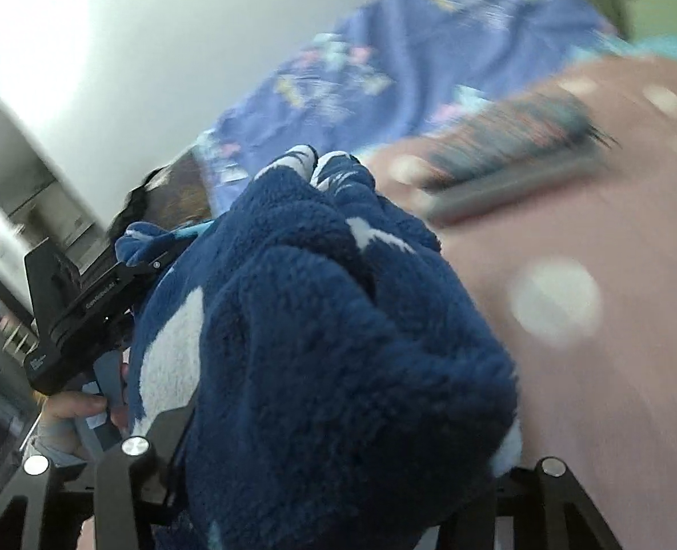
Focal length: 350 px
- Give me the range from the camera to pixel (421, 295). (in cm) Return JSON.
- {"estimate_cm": 7.4}
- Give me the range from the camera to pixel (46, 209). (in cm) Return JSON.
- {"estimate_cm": 292.2}
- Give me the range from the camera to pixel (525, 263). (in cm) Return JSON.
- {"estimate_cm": 26.5}
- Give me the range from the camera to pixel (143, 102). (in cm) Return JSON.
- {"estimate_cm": 128.0}
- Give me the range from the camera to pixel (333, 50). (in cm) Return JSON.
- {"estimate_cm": 95.9}
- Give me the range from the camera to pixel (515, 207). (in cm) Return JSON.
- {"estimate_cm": 32.9}
